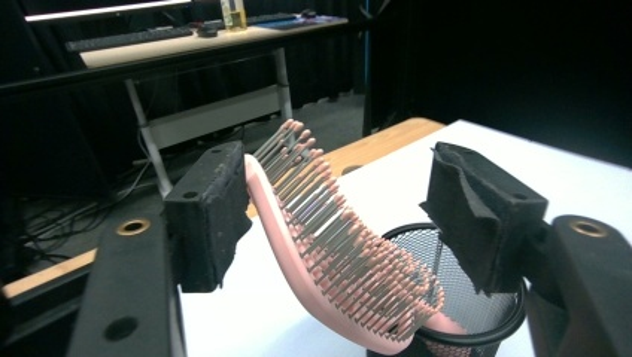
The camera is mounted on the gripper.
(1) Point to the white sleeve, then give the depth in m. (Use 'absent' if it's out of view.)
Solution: absent
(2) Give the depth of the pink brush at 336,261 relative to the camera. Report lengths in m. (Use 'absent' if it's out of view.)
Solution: 0.10 meters
